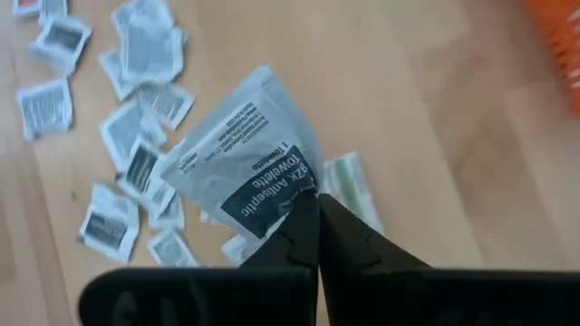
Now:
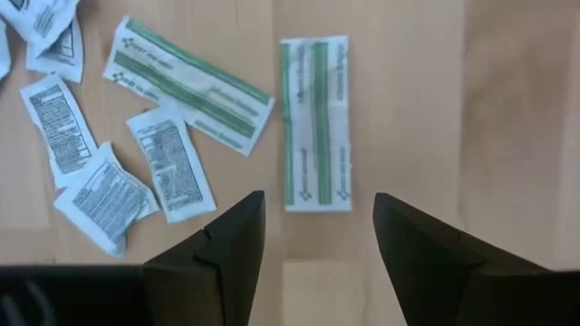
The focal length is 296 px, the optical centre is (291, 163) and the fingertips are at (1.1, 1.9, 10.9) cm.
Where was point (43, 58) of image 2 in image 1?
[160, 219]
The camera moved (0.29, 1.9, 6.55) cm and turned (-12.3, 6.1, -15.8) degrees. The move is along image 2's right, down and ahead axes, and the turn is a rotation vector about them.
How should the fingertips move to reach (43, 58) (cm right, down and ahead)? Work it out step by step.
In image 1: (160, 219)
Lens distortion: small
With the camera's turn undone = (160, 219) rotated by (12.3, -6.1, 15.8) degrees = (119, 113)
Disparity in x = 119 − 43 = 76 px
Pixels from centre = 119 − 291 = -172 px
Depth = (focal length × move right − pixels from centre × move ahead) / disparity = (296 × 0.29 − (-172) × 6.55) / 76 = (85.84 − (-1126.6)) / 76 = 1212.44 / 76 = 16.0 cm
Right of the camera ≈ -13.6 cm
Down from the camera ≈ -5.8 cm
From the fingertips = (right, down, depth) − fingertips = (-13.6, -5.8, 16.0) − (1.1, 1.9, 10.9) = (-14.7, -7.7, 5.1) cm
Between the fingers? no
